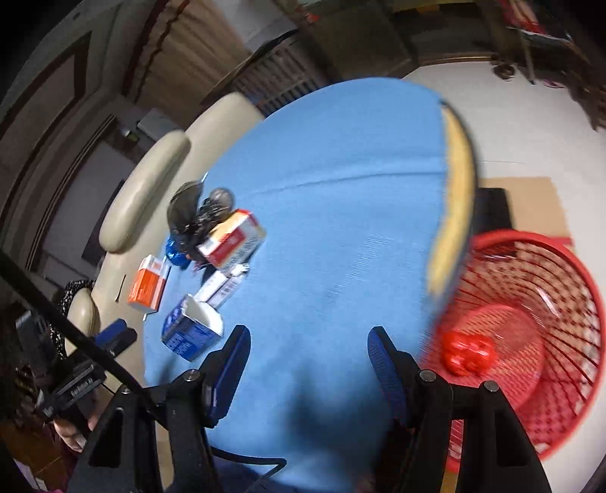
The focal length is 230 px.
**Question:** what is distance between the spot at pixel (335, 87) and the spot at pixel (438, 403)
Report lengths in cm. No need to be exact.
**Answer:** Approx. 62 centimeters

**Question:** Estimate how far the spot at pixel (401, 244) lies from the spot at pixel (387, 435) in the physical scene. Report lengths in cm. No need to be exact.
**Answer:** Approx. 15 centimeters

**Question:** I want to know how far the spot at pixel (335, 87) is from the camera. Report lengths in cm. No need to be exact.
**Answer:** Approx. 44 centimeters

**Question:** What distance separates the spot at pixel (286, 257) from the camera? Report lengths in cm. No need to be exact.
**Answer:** Approx. 25 centimeters

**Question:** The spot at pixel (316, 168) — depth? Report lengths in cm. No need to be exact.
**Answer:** Approx. 30 centimeters

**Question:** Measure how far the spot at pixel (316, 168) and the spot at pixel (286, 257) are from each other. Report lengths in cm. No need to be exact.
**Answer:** Approx. 14 centimeters

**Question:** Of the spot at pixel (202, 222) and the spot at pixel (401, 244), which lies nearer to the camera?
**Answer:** The spot at pixel (401, 244)

